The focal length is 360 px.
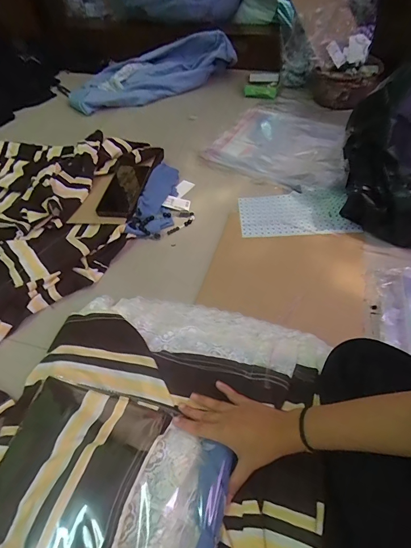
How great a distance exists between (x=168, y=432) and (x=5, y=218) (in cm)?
54.9

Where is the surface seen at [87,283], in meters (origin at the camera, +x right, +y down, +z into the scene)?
(-0.208, 0.016, 0.627)

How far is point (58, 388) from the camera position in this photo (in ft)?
1.581

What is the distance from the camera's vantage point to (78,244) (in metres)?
0.653

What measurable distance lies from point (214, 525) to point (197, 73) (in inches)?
38.63

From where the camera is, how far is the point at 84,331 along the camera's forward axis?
21.64 inches

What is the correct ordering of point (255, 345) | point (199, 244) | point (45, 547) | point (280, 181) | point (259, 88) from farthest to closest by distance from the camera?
point (259, 88) > point (280, 181) > point (199, 244) > point (255, 345) > point (45, 547)

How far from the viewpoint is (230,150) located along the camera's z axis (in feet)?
2.787

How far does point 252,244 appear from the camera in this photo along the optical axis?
67.9 centimetres

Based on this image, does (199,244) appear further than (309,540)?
Yes

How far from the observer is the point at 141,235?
2.277ft

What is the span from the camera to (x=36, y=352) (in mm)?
567

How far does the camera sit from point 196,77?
3.143 ft

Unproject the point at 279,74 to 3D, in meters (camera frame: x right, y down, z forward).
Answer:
(0.204, -0.556, 0.992)

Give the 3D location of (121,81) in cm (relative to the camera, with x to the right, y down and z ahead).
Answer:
(-23.8, -54.6, 101.4)

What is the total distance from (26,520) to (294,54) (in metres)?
1.048

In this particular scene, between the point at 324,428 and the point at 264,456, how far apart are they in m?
0.092

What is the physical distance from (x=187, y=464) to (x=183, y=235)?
414 mm

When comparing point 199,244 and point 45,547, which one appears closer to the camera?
point 45,547

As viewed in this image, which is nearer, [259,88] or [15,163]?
[15,163]

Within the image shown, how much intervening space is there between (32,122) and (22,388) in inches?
32.93

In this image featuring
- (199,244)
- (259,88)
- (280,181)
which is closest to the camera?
(199,244)

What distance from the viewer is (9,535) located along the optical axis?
1.227ft
